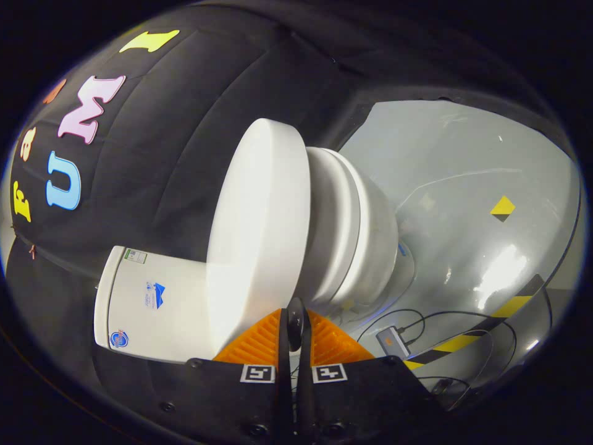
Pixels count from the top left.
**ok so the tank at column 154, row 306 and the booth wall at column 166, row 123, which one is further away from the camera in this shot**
booth wall

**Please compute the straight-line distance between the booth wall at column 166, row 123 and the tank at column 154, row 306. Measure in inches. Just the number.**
29.7

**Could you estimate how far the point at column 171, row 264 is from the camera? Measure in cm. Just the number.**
49.5

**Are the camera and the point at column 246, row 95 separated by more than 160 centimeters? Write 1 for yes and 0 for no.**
0

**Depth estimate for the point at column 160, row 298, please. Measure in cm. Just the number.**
38.3

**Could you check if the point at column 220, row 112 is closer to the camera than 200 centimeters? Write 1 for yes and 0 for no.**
1

